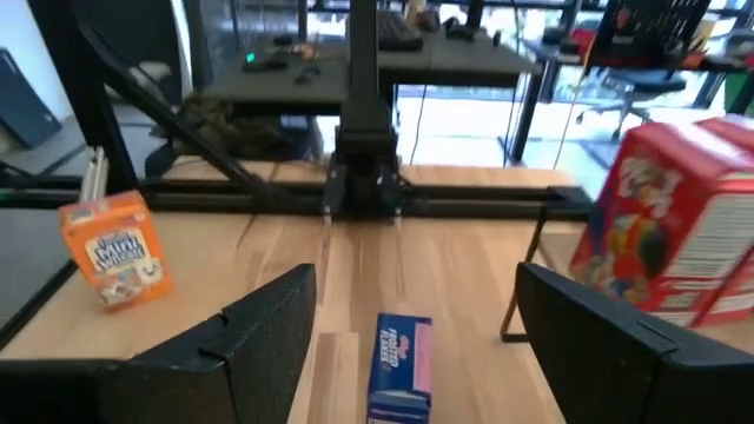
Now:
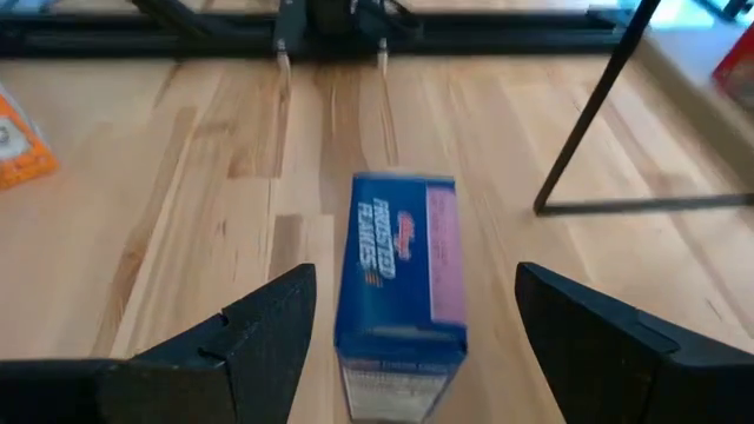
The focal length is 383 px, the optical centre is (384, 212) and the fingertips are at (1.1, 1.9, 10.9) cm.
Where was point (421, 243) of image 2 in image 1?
[411, 351]
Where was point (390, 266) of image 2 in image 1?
[395, 362]
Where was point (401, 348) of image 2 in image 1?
[397, 403]
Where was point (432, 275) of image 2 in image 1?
[416, 367]
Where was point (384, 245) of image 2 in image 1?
[393, 352]
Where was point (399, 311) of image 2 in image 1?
[398, 383]
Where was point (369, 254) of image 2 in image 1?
[385, 357]
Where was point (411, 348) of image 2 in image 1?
[403, 403]
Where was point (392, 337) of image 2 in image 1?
[393, 396]
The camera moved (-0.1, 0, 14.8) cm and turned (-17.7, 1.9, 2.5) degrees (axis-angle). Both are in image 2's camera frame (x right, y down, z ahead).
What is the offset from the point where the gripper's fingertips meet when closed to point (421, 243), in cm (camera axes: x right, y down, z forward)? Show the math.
In image 1: (411, 351)
Lens distortion: small
Without the rotation = (411, 351) rotated by (17.7, -1.9, -2.5) degrees = (400, 226)
Disparity in x = 400 − 421 = -21 px
Pixels from centre = 400 − 384 = 16 px
Depth = (focal length × move right − pixels from centre × move ahead) / disparity = (383 × (-0.1) − 16 × 14.8) / (-21) = (-38.3 − 236.8) / (-21) = -275.1 / (-21) = 13.1 cm
Right of the camera = (x − centre x) × depth / focal length = (421 − 384) × 13.1 / 383 = 1.3 cm
Down from the camera = (y − centre y) × depth / focal length = (243 − 212) × 13.1 / 383 = 1.1 cm
From the fingertips = (right, down, depth) − fingertips = (1.3, 1.1, 13.1) − (1.1, 1.9, 10.9) = (0.2, -0.8, 2.2) cm
Between the fingers? no
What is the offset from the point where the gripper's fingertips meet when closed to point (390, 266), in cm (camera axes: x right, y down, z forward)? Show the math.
In image 1: (395, 362)
Lens distortion: small
Without the rotation = (395, 362) rotated by (17.7, -1.9, -2.5) degrees = (385, 236)
Disparity in y = 236 − 266 = -30 px
Pixels from centre = 236 − 212 = 24 px
Depth = (focal length × move down − pixels from centre × move ahead) / disparity = (383 × 0 − 24 × 14.8) / (-30) = (0 − 355.2) / (-30) = -355.2 / (-30) = 11.8 cm
Right of the camera = (x − centre x) × depth / focal length = (390 − 384) × 11.8 / 383 = 0.2 cm
Down from the camera = (y − centre y) × depth / focal length = (266 − 212) × 11.8 / 383 = 1.7 cm
From the fingertips = (right, down, depth) − fingertips = (0.2, 1.7, 11.8) − (1.1, 1.9, 10.9) = (-0.9, -0.2, 0.9) cm
Between the fingers? maybe
